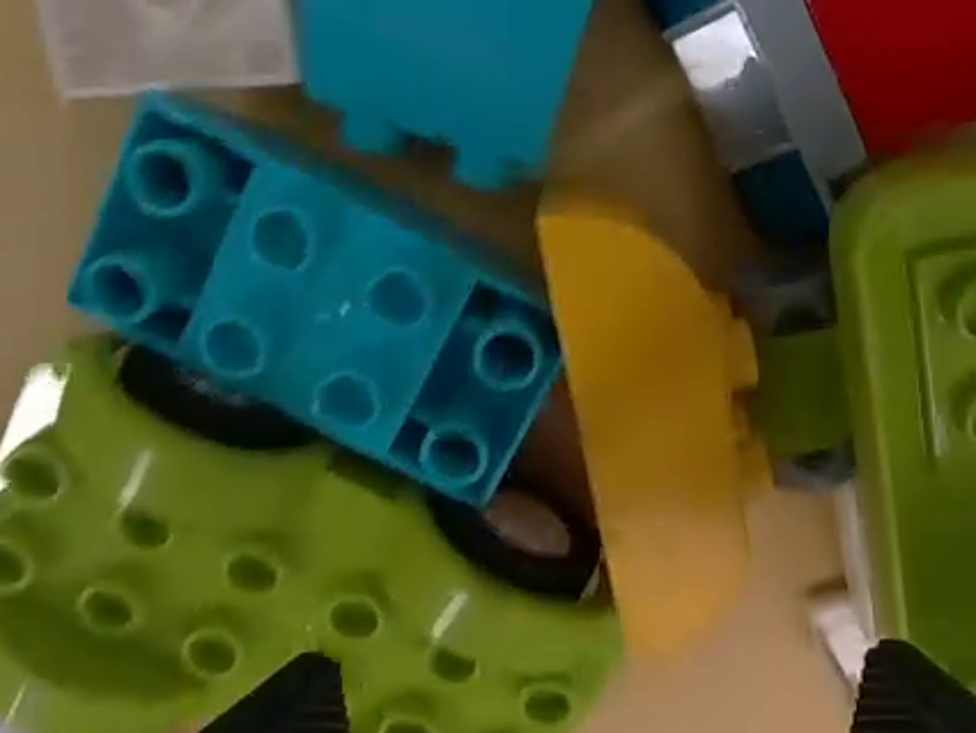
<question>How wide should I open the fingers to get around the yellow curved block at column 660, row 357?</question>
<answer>0.020 m</answer>
